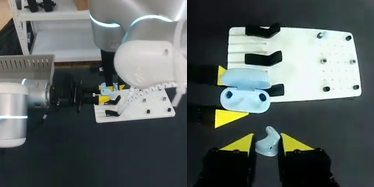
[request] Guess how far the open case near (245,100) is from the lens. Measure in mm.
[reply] 151 mm
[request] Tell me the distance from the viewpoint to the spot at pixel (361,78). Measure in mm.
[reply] 350 mm
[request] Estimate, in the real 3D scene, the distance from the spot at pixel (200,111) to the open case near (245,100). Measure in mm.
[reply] 52 mm
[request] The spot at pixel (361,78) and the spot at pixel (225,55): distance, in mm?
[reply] 318 mm
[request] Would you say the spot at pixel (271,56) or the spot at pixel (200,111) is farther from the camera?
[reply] The spot at pixel (271,56)
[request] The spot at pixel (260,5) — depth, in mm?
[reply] 323 mm
